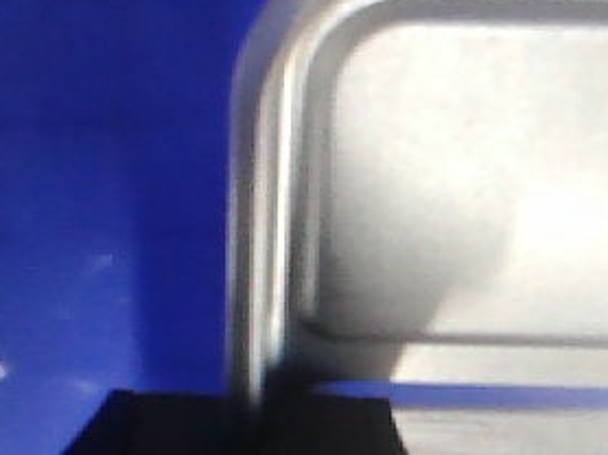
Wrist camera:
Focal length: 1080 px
What depth would a depth sensor at the camera report for the surface at (x=158, y=31)? Reply in plain English. Answer: 9.9 in.
For this image, determine the depth of the surface at (x=55, y=329). Reply in plain English. Answer: About 10.1 in.
In three-dimensional space, how far apart are the surface at (x=324, y=47) and the surface at (x=158, y=31)? Reply in plain English. Answer: It comes to 6.1 in.
What's the depth to the surface at (x=445, y=425)? Reply in plain English. Answer: The depth is 6.7 in.
Please determine how far apart the surface at (x=381, y=248) and the surface at (x=445, y=425) are. Reply in plain English. Answer: 2.5 in or so.
Does the surface at (x=309, y=57) sit beyond the 2 in mark from the camera? Answer: yep
